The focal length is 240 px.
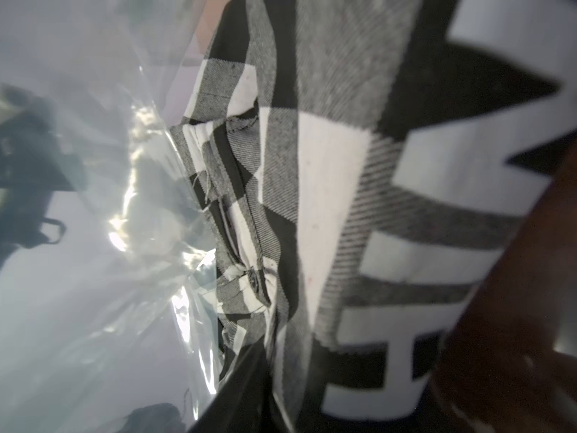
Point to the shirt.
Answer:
(330, 187)

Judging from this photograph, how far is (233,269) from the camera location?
0.568ft

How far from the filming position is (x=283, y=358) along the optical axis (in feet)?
0.224

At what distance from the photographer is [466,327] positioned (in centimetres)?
7.1

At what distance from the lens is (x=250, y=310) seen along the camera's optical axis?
0.543 ft

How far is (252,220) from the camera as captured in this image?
4.91 inches

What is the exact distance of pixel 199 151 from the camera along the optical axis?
0.531 feet

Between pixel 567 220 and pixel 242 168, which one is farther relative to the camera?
pixel 242 168

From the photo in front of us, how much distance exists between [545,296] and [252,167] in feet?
0.365

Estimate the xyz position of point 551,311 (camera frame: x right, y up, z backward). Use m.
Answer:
(0.063, -0.021, -0.055)

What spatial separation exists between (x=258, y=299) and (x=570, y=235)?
13.5 centimetres

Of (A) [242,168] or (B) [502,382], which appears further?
(A) [242,168]

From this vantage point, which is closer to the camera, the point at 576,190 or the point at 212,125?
the point at 576,190

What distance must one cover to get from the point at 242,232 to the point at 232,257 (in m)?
0.032

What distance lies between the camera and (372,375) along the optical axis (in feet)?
0.170

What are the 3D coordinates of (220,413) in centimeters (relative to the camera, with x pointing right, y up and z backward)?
(-1.8, -4.9, -6.6)

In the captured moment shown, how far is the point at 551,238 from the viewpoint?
0.189 ft
